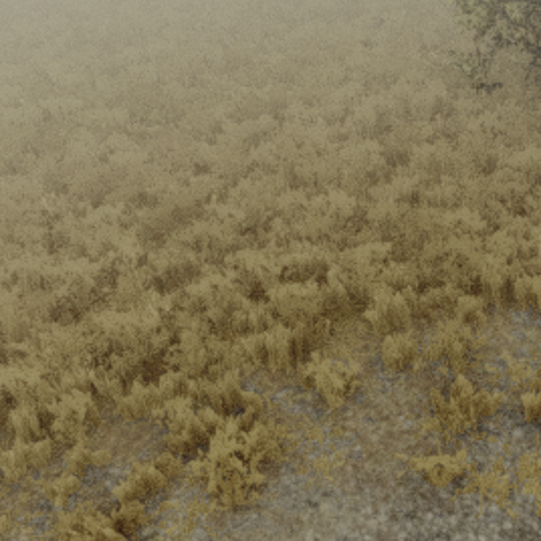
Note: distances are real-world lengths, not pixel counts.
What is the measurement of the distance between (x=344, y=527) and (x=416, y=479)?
2.32ft

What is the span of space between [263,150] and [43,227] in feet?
10.6

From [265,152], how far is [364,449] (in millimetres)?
5284

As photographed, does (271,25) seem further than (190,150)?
Yes

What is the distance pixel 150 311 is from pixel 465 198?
425cm

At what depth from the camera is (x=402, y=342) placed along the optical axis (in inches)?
249

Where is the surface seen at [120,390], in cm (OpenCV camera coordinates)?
(-138, 114, 689)

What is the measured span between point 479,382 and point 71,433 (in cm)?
372

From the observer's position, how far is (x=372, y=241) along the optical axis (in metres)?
8.19

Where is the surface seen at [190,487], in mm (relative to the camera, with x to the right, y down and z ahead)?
(-585, 1745, 5668)

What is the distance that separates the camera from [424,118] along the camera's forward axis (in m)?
11.2

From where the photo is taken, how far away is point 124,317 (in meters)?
7.43

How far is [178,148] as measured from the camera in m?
10.3

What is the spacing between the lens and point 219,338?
7441mm

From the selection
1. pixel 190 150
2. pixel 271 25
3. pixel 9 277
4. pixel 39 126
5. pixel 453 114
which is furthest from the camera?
pixel 271 25

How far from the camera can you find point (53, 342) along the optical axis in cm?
744

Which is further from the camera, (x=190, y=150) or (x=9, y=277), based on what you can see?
(x=190, y=150)

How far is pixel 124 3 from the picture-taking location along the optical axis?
59.6ft

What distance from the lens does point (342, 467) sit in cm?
556

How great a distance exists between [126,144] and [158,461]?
6497mm

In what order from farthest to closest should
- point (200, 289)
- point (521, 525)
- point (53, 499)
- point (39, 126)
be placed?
point (39, 126)
point (200, 289)
point (53, 499)
point (521, 525)

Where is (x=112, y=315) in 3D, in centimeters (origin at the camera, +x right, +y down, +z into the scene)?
(-148, 42, 690)

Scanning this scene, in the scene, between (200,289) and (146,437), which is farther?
(200,289)
